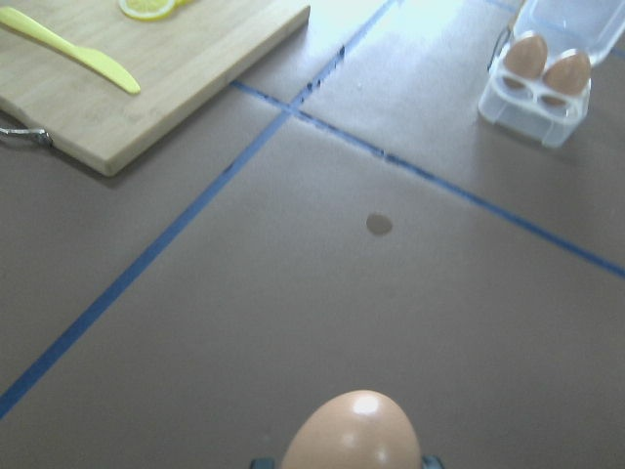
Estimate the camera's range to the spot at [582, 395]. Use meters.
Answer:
0.311
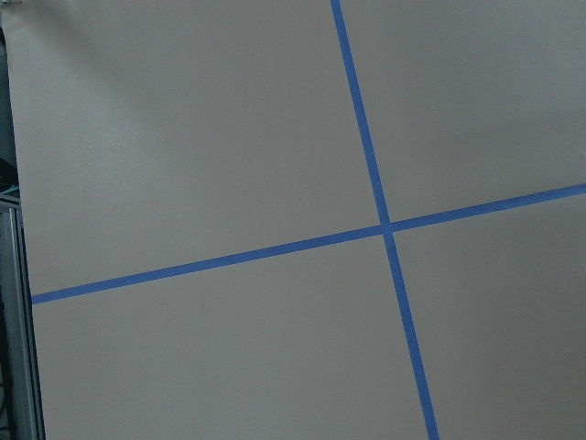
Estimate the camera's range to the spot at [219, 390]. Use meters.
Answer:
0.433
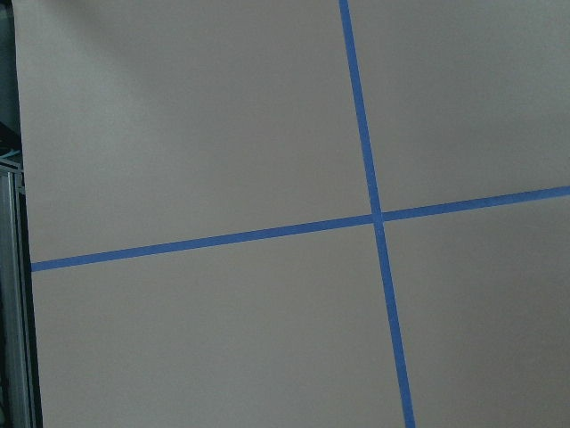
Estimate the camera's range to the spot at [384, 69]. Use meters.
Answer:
0.452
